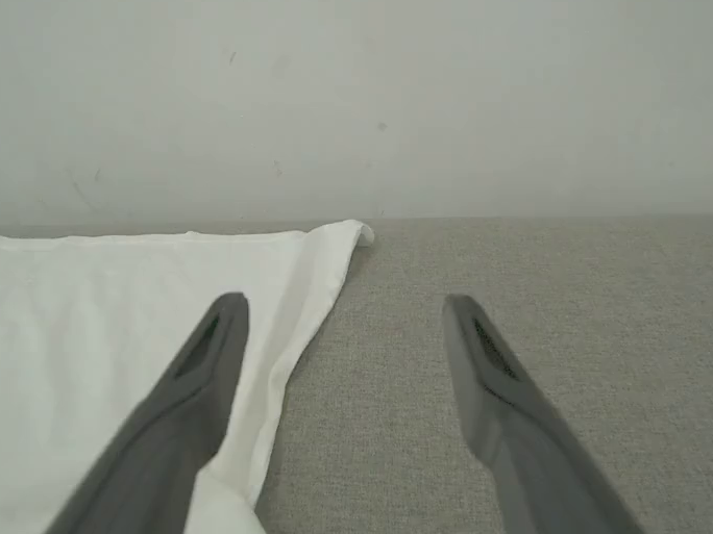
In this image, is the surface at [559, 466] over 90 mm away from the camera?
No
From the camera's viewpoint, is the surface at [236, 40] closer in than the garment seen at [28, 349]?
No
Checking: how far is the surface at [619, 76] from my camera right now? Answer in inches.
Roughly 20 in from the viewpoint.
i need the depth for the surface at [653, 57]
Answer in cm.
The surface at [653, 57] sits about 49 cm away.
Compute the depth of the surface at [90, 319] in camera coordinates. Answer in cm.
35 cm from the camera.
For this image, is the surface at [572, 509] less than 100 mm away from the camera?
Yes
